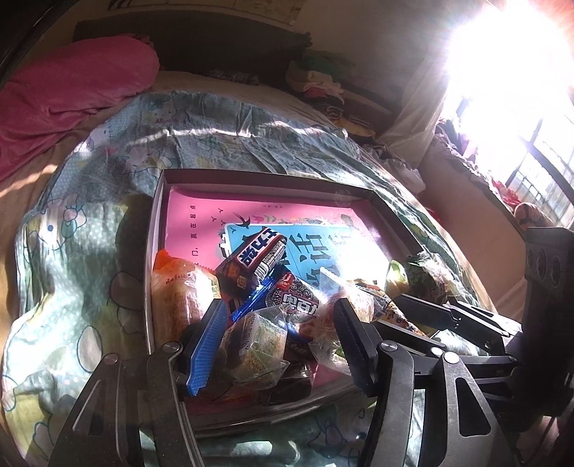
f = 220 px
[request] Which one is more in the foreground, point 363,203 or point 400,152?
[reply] point 363,203
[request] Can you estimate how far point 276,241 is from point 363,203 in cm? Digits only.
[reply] 20.4
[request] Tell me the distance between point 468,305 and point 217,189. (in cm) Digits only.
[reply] 28.4
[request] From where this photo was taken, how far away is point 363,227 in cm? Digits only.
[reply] 29.1
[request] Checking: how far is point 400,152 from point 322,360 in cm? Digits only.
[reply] 180.3
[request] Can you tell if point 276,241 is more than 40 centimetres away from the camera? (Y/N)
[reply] N
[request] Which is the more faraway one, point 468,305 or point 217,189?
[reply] point 217,189
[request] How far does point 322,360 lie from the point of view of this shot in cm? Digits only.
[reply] 12.2
